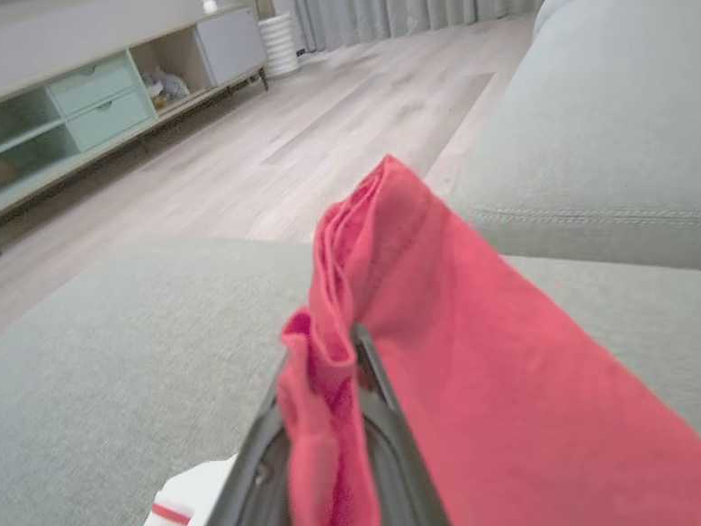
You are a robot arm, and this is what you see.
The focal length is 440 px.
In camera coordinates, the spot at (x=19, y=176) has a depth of 1775mm.
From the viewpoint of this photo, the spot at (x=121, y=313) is 366mm away.
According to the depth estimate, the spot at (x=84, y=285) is 449mm from the camera.
